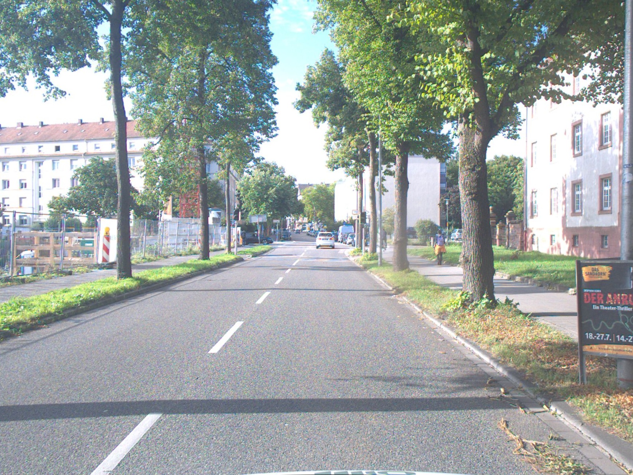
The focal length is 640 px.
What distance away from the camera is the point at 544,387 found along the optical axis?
20.1ft

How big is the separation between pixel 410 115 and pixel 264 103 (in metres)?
10.2

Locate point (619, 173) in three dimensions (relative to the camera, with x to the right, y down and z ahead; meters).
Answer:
(15.39, -3.11, 32.05)

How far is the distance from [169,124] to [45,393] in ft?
84.4

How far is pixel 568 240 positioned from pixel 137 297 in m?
30.0

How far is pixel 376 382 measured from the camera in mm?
6698

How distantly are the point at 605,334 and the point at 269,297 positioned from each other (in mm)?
10212

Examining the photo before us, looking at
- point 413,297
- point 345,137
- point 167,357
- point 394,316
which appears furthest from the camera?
point 345,137

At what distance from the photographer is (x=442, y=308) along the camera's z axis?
1158 cm

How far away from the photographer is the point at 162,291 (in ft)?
58.7

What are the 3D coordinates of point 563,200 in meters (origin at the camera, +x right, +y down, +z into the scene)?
(15.40, -2.20, 39.43)

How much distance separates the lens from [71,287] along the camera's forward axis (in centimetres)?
1700

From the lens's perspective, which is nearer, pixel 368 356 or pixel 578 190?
pixel 368 356

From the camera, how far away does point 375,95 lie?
2495 cm

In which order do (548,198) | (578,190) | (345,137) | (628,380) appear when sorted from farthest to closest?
(345,137) > (548,198) > (578,190) > (628,380)

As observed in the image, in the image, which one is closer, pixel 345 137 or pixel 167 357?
pixel 167 357

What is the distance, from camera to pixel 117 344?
896 centimetres

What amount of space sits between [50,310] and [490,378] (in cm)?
866

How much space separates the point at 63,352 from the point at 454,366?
5.15m

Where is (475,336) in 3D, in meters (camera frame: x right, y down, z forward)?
(2.29, 1.36, 9.16)

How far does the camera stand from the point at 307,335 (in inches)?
385

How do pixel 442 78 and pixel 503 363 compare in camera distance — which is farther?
pixel 442 78

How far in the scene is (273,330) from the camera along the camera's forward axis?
10246mm
